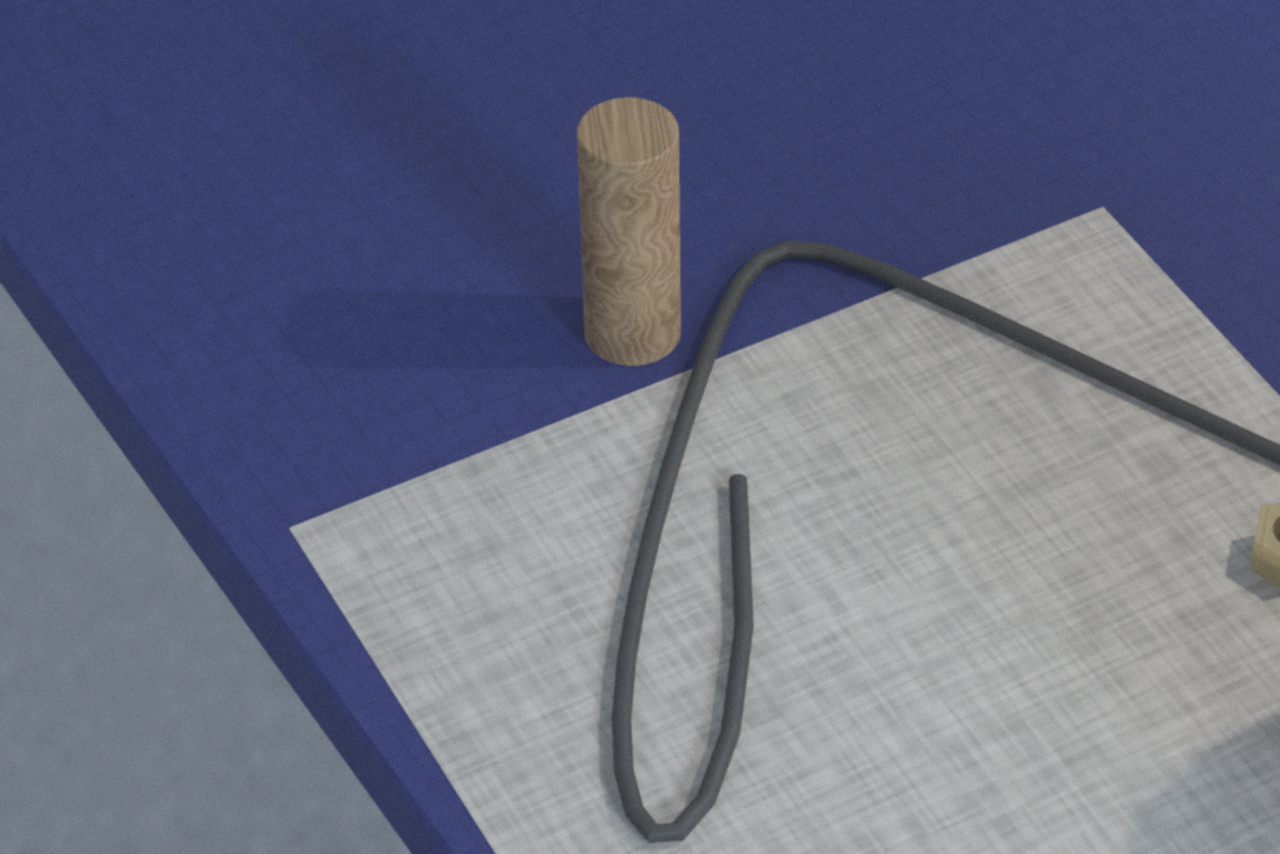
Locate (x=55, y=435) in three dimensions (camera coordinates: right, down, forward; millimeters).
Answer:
(-380, 6, 2300)

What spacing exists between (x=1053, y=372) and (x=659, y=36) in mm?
216

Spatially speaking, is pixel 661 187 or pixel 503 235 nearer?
pixel 661 187

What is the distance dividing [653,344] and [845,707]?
0.158m

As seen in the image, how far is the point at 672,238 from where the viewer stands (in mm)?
1137

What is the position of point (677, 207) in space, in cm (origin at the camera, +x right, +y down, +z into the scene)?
(1.2, -7.0, 113.2)

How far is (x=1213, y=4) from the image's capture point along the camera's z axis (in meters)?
1.292

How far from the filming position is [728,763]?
1.047 meters

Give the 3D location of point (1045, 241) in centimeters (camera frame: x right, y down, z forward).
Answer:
(13.8, -6.3, 120.6)

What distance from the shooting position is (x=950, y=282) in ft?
3.914

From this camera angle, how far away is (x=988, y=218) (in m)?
1.215

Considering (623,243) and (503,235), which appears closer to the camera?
(623,243)

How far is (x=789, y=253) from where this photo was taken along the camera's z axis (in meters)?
1.198

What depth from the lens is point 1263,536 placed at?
1.093 m

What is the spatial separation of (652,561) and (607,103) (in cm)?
14.7

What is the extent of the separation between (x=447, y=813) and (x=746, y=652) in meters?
0.105

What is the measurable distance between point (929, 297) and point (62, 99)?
0.323 metres

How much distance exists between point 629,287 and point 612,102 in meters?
0.061

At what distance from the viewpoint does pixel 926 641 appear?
1084 millimetres

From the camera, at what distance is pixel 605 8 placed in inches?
51.03
